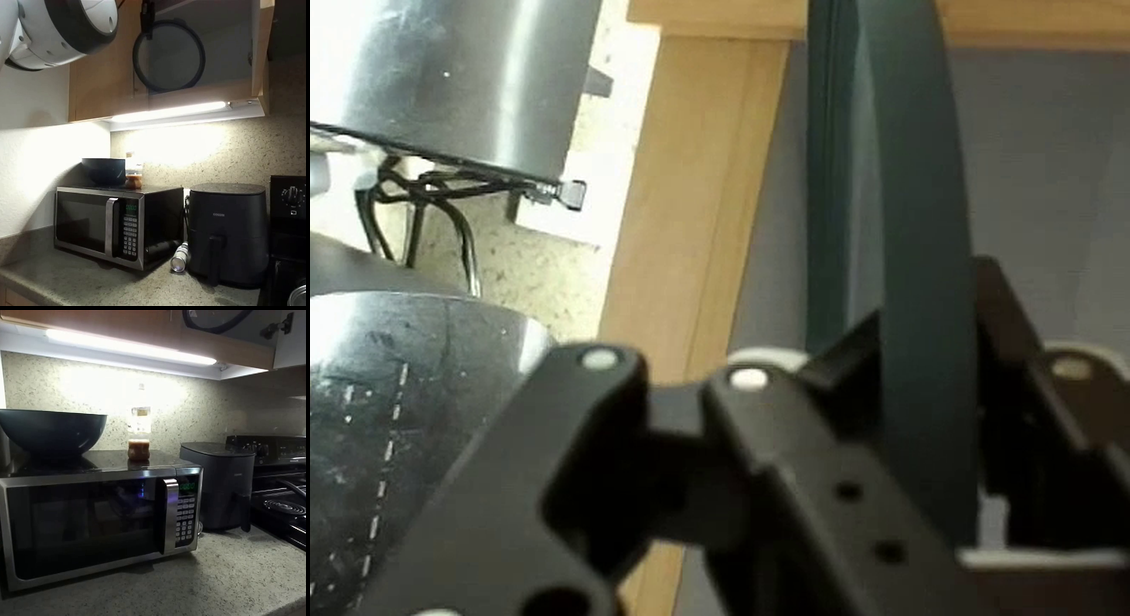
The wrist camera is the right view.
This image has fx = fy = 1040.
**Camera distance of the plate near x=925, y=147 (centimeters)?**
around 14.2 cm

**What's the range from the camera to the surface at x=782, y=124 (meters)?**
around 0.354 m

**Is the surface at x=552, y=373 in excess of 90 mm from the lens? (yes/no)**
yes

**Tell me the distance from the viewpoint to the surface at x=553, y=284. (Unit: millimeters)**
around 851 mm

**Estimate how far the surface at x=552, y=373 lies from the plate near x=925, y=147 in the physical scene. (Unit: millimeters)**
around 59 mm

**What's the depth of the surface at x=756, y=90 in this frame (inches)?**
around 14.1 in

